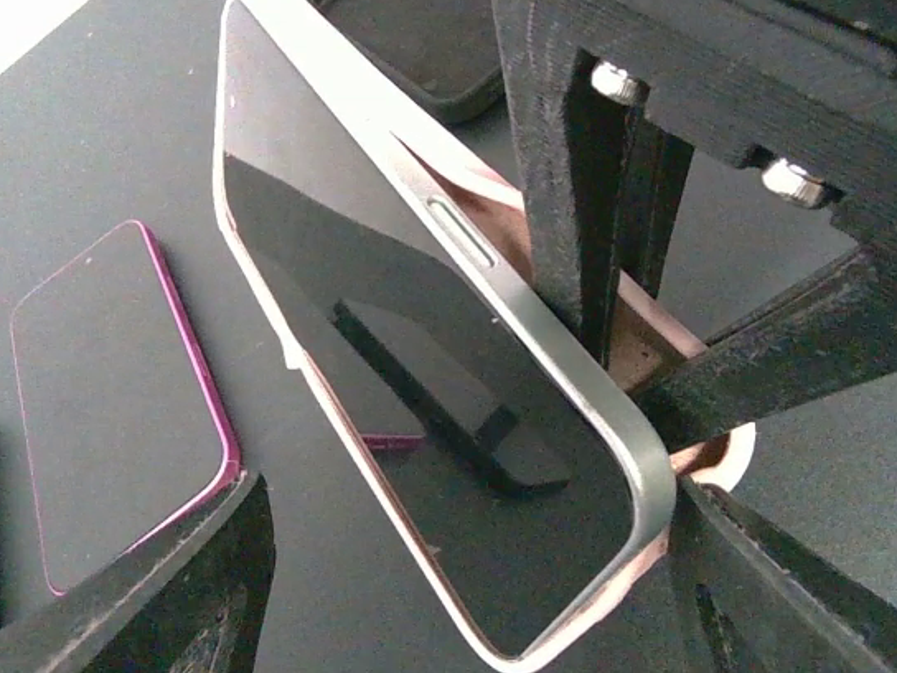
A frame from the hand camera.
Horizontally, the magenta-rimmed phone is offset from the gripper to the left.
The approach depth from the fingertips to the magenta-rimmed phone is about ten centimetres.
